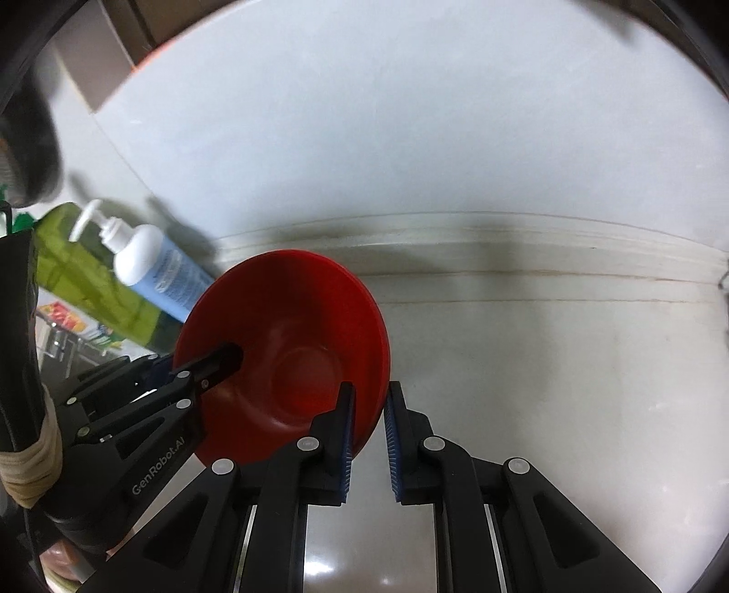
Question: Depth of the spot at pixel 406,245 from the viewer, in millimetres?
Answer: Looking through the camera, the spot at pixel 406,245 is about 215 millimetres away.

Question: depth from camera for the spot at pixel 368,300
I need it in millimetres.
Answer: The camera sees the spot at pixel 368,300 at a depth of 114 millimetres.

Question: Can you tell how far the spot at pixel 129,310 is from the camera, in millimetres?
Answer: Along the camera's viewing axis, the spot at pixel 129,310 is 194 millimetres out.

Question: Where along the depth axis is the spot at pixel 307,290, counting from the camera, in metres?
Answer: The spot at pixel 307,290 is at a depth of 0.14 metres.

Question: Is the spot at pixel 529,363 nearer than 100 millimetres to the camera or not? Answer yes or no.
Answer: no

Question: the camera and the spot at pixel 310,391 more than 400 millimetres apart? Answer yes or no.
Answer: no

